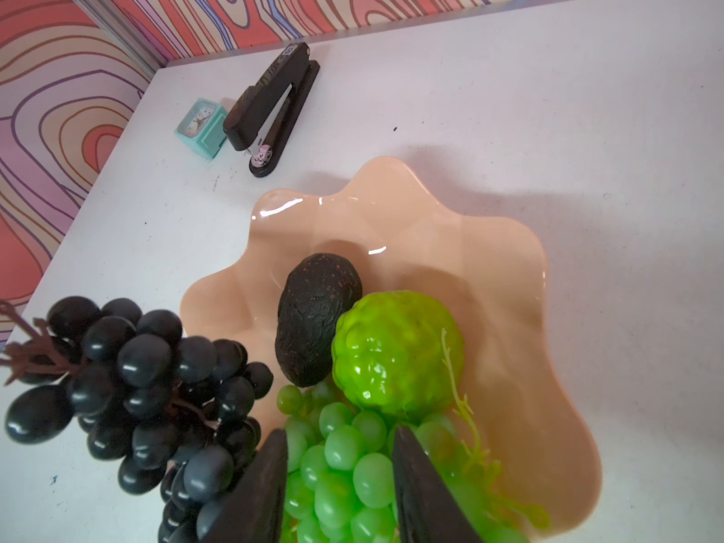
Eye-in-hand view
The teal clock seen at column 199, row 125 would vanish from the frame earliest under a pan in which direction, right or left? right
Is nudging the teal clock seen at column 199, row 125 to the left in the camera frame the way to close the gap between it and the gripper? no
